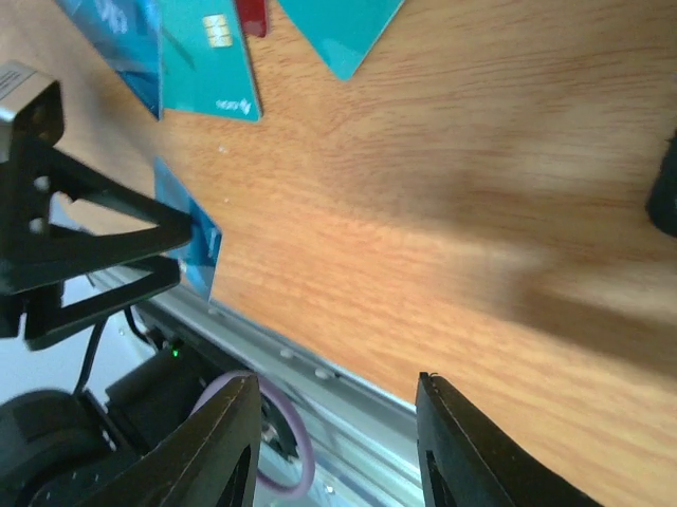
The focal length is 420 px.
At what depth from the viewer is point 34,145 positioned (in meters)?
0.172

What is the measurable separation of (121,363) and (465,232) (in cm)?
61.7

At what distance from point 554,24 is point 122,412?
11.90 inches

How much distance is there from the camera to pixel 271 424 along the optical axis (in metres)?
0.256

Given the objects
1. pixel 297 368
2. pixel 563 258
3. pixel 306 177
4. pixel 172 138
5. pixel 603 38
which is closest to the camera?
pixel 603 38

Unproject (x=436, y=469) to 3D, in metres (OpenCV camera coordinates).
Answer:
(0.020, 0.044, 0.083)

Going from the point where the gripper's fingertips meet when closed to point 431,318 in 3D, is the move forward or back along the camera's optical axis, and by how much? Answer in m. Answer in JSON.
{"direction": "forward", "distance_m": 0.028}

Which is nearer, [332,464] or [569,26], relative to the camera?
[569,26]

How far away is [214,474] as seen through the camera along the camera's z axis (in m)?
0.067

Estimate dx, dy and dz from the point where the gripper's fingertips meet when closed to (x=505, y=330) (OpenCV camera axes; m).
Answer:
(0.043, -0.014, 0.010)

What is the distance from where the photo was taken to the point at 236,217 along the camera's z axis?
0.175 meters

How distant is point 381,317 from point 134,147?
159 mm

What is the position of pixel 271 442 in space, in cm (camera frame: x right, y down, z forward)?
(-4.3, 12.9, 27.8)

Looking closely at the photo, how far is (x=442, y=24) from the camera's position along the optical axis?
7.8 cm

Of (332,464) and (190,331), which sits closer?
(332,464)

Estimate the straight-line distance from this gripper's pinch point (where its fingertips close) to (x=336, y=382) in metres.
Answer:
0.137

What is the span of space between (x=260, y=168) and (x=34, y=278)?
0.318 ft

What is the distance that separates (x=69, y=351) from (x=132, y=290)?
41.5 cm

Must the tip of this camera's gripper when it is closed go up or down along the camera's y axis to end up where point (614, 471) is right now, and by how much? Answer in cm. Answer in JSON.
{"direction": "down", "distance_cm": 2.3}

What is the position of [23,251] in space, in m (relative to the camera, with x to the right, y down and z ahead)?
(-0.113, 0.001, 0.150)

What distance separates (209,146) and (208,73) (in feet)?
0.105

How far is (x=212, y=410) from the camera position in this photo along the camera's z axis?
0.074m

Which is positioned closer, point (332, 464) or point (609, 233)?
point (609, 233)

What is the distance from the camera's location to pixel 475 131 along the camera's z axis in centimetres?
8.4

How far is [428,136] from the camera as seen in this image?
0.302 ft

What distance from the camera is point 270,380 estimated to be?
248 mm

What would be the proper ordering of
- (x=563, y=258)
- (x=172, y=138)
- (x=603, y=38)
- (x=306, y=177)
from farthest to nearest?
1. (x=172, y=138)
2. (x=306, y=177)
3. (x=563, y=258)
4. (x=603, y=38)
